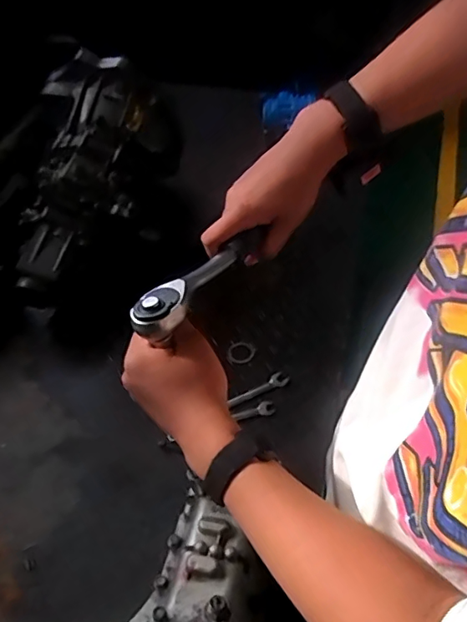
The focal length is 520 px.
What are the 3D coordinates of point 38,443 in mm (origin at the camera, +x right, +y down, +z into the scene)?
(-328, 224, 863)

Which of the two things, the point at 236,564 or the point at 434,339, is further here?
the point at 236,564

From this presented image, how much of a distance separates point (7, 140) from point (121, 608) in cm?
101.9

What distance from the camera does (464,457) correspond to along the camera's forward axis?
29.2 cm

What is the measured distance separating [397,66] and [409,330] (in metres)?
0.258

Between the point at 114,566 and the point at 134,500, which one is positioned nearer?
the point at 114,566

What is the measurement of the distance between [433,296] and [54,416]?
715mm

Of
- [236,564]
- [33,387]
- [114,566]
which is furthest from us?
[33,387]

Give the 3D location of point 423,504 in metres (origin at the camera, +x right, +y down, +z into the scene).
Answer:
(0.122, 0.124, 0.323)

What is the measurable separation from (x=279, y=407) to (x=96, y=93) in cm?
73.2

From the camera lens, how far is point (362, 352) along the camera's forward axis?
3.236ft

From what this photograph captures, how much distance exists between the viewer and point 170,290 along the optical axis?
0.455 meters

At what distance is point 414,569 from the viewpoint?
335 millimetres

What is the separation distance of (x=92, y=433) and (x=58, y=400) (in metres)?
0.099

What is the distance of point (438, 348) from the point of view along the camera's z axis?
363mm

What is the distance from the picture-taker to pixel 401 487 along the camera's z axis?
354 millimetres

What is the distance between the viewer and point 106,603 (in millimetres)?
685

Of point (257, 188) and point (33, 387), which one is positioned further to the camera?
point (33, 387)

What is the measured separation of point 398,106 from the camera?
19.75 inches

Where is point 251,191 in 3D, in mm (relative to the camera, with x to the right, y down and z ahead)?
(18, -116, 523)

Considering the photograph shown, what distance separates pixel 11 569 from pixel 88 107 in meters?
0.872

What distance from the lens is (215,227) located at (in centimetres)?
52.5

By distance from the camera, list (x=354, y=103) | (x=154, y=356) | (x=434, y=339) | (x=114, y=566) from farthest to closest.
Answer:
(x=114, y=566) > (x=354, y=103) > (x=154, y=356) > (x=434, y=339)
